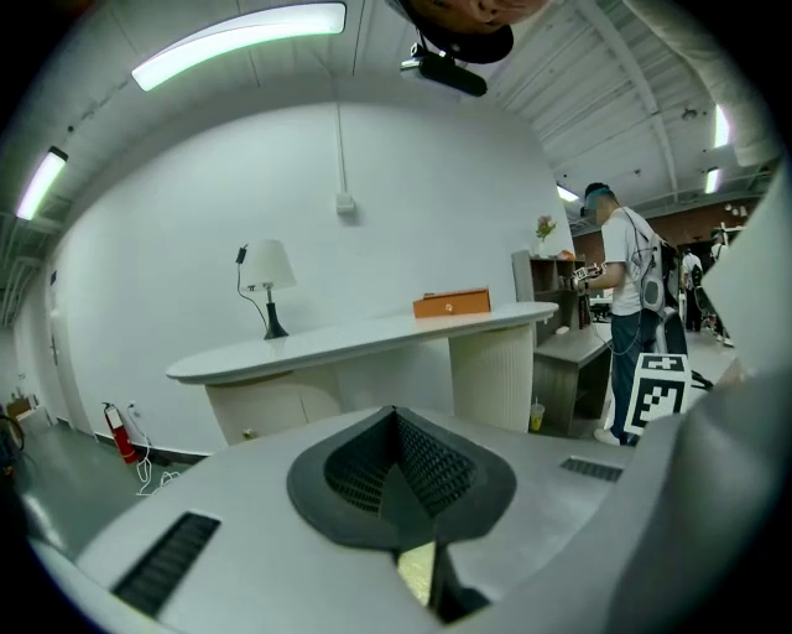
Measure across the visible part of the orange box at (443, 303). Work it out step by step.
Physical size ≈ 23.6 cm
Edge pixels: (413, 307), (489, 299)
Size in the image = √((489 - 413)² + (307 - 299)²) = 76 px
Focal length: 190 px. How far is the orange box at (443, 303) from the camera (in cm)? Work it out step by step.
Depth = focal length × physical size / size in the image = 190 × 23.6 / 76 = 59.0 cm
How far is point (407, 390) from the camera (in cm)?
93.1
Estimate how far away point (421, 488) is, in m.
0.076
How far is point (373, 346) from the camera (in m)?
0.357
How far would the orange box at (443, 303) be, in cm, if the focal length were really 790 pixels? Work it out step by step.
Depth = focal length × physical size / size in the image = 790 × 23.6 / 76 = 245.3 cm
